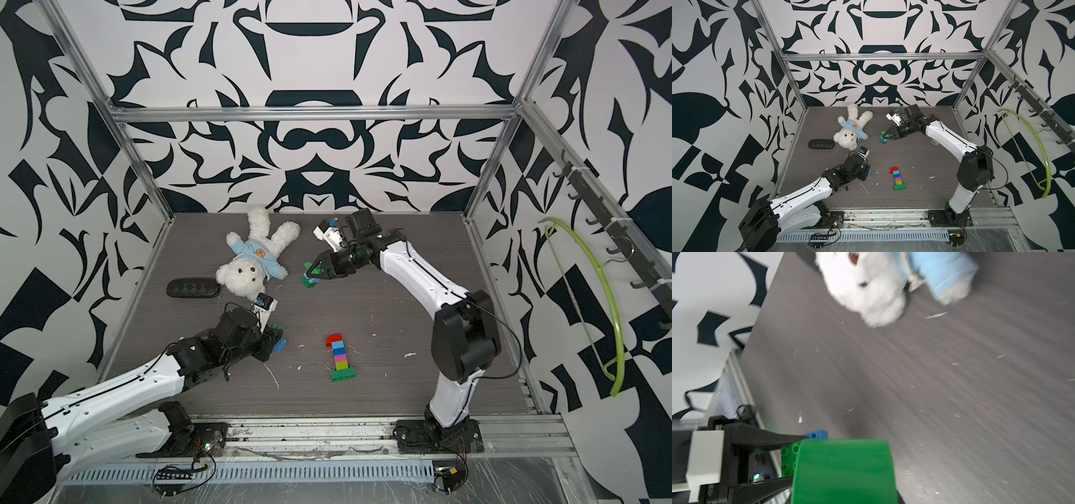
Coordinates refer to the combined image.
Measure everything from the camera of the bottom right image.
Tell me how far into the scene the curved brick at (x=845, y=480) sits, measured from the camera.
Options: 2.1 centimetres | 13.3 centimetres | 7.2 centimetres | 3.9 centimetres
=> 7.2 centimetres
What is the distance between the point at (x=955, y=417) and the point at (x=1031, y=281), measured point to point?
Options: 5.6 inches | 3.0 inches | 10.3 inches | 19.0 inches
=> 5.6 inches
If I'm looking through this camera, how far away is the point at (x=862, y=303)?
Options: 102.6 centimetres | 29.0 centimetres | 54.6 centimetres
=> 29.0 centimetres
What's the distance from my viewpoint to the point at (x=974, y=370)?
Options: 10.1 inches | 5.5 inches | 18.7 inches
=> 10.1 inches
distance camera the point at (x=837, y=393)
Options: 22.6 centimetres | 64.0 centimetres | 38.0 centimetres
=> 38.0 centimetres
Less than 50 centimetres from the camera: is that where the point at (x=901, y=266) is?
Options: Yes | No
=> Yes
